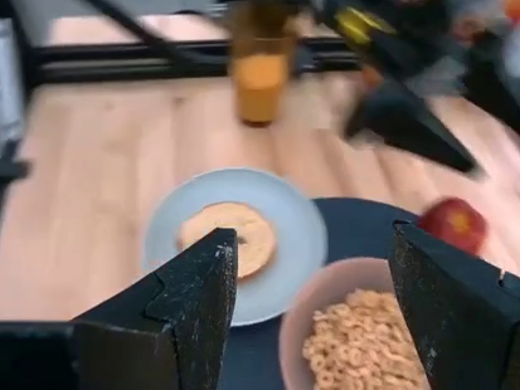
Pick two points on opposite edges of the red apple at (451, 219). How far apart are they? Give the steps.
Actual span ≈ 6.2 cm
Edges: (429, 208), (485, 236)
Span in the image = sqrt((485 - 429)^2 + (236 - 208)^2) = 63 px
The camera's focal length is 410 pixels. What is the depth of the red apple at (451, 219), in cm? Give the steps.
Depth = focal length * actual span / span in the image = 410 * 6.2 / 63 = 40.3 cm
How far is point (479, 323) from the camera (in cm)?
6.9
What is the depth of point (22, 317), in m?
0.40
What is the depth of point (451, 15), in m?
0.29
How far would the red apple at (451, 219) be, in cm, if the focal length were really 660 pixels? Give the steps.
Depth = focal length * actual span / span in the image = 660 * 6.2 / 63 = 65.0 cm
